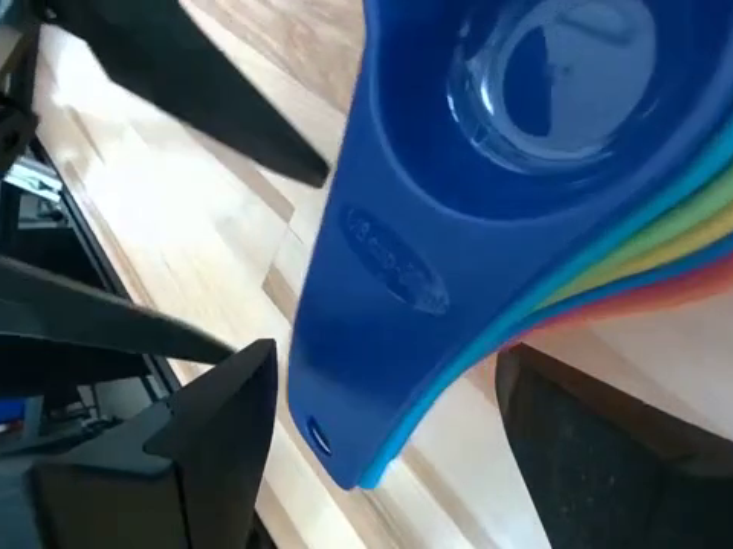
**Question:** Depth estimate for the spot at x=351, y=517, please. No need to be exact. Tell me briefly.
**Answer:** Around 0.20 m.

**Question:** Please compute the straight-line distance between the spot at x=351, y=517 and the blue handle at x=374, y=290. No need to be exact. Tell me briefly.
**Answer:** Looks like 0.14 m.

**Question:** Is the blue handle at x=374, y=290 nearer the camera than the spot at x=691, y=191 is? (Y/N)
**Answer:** N

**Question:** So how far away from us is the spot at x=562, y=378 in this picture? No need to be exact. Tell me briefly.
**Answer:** Estimated at 0.09 m.

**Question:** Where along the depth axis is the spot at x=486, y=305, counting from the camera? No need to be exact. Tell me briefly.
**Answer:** Roughly 0.08 m.

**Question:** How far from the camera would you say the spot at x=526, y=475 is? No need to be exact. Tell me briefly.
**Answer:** It's roughly 0.09 m from the lens.

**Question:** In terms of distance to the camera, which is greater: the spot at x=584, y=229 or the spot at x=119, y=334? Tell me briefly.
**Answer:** That would be the spot at x=119, y=334.

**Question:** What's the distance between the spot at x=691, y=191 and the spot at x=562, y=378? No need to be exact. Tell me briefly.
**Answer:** Estimated: 0.04 m.

